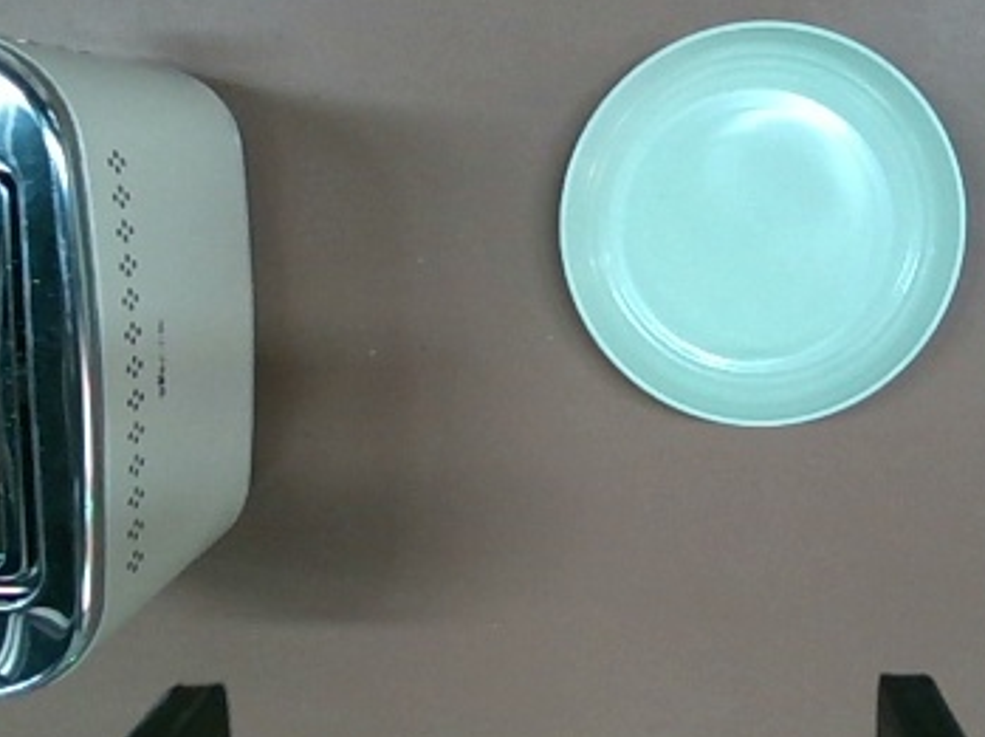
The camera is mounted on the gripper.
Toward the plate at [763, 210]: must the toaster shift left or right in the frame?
right

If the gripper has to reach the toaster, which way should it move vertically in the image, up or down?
up

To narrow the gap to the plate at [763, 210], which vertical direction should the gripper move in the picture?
up

